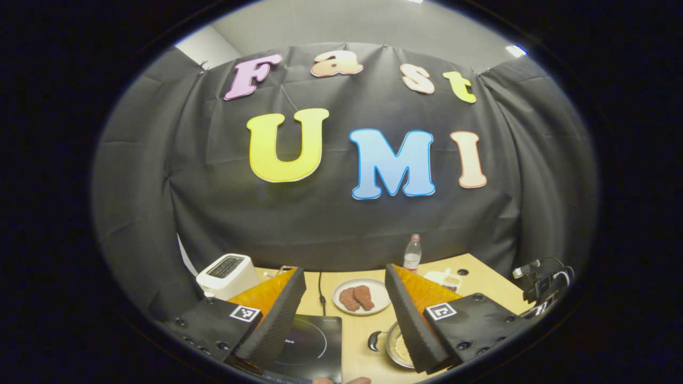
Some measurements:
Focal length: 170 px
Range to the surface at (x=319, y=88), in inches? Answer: I'd estimate 24.9 inches.
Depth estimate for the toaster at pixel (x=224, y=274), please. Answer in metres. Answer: It's about 0.392 metres away.
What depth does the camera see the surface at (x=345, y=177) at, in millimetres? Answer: 657 millimetres.
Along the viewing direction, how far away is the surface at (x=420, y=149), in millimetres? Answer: The depth is 640 millimetres.
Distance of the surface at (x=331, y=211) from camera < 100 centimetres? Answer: Yes
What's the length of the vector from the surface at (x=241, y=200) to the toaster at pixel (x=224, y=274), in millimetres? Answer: Just about 378 millimetres.
